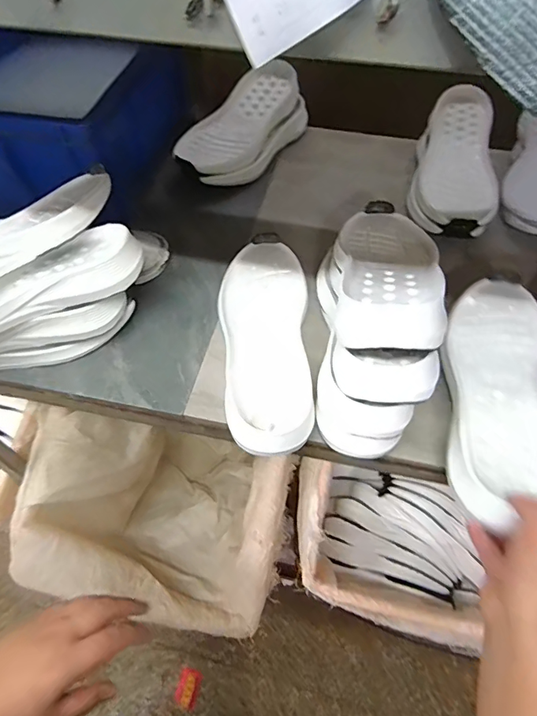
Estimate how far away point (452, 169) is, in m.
0.643
